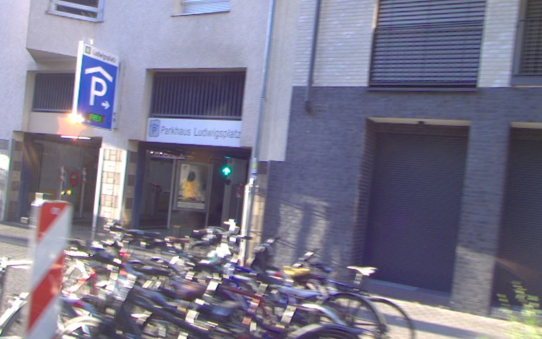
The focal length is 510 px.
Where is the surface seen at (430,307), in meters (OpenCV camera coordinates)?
(2.51, 2.10, 7.93)

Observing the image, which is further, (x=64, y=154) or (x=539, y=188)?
(x=64, y=154)

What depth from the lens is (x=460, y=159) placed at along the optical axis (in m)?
8.60

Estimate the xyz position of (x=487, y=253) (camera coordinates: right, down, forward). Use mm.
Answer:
(3288, 1232, 7666)

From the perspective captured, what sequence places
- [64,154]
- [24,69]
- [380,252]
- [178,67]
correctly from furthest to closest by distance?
[64,154]
[24,69]
[178,67]
[380,252]

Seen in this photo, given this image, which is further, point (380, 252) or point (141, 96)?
point (141, 96)

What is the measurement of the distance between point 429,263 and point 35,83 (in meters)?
10.6

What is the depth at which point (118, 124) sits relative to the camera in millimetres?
11519

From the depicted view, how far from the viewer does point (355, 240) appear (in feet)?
28.9

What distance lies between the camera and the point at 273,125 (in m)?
9.66

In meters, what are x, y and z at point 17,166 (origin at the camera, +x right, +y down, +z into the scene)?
(-6.59, -0.05, 13.47)

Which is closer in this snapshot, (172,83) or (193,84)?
(193,84)

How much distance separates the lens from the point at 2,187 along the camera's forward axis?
13353 mm

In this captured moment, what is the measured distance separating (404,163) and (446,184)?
80cm

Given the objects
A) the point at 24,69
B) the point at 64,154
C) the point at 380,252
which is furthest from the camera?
the point at 64,154

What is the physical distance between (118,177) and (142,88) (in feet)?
6.48

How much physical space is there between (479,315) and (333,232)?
2.67 metres

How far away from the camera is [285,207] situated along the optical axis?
9404mm

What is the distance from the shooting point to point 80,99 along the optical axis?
10.7 m

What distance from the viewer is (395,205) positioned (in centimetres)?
902

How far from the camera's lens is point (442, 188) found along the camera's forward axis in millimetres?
8715

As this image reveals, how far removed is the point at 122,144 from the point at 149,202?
6714mm

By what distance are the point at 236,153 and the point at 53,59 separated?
16.7ft
